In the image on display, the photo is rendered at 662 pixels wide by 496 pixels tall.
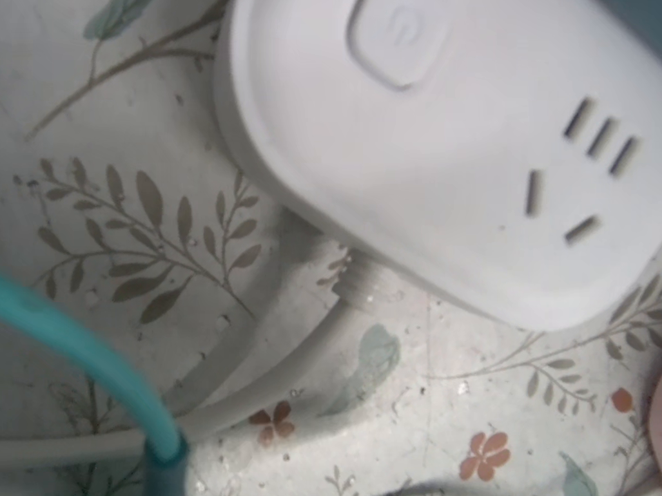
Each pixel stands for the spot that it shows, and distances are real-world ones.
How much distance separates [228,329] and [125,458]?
4.1 centimetres

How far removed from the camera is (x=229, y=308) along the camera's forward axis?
104 millimetres

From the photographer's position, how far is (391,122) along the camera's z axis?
8.0 centimetres

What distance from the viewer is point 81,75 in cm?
8.6

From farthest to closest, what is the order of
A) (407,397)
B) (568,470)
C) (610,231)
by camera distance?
1. (568,470)
2. (407,397)
3. (610,231)

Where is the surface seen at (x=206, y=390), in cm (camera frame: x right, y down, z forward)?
(-3.2, 3.4, 10.4)

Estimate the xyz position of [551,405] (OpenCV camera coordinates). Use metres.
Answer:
(0.065, 0.046, 0.145)

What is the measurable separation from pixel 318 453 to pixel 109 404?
5.8 cm

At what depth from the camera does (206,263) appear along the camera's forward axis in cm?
10.1

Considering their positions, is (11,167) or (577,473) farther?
(577,473)

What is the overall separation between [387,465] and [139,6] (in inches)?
4.94

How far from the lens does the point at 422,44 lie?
0.079 m

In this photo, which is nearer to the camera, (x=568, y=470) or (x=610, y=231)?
(x=610, y=231)

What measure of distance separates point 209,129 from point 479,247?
60 mm

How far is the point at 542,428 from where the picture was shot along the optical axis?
0.476 feet

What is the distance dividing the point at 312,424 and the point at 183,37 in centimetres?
9.4

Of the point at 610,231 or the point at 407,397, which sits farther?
the point at 407,397

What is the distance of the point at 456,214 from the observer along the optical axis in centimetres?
8.7

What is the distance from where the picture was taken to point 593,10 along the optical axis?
9.0 cm

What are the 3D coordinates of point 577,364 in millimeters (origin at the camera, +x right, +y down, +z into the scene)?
(71, 34, 146)

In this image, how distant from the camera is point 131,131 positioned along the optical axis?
0.091 m

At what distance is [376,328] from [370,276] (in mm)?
31

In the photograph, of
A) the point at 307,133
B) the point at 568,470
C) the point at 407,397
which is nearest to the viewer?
the point at 307,133
